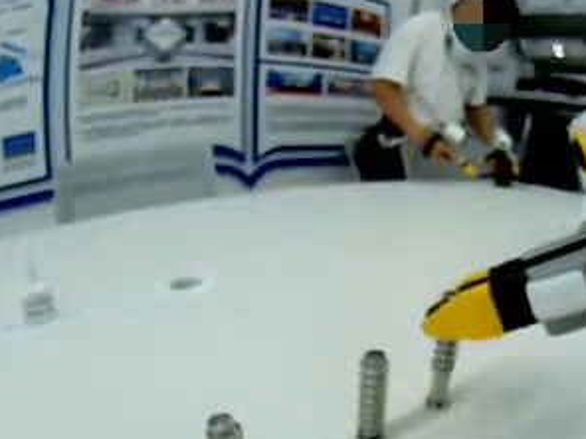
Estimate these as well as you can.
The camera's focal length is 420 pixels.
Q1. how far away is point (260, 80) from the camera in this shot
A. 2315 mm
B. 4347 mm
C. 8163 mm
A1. A

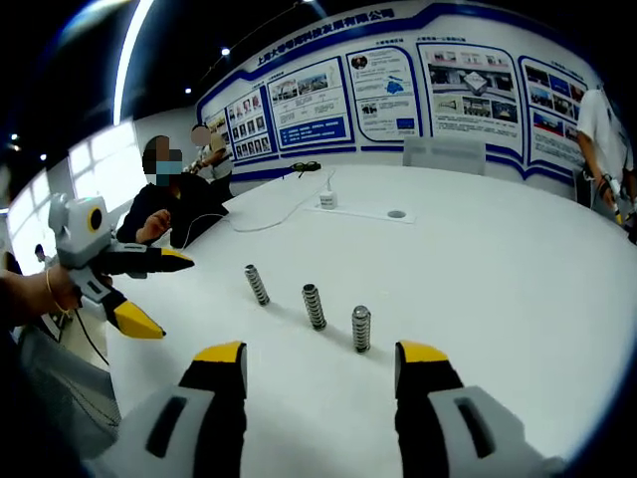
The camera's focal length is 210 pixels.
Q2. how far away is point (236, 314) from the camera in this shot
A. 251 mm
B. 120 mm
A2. A

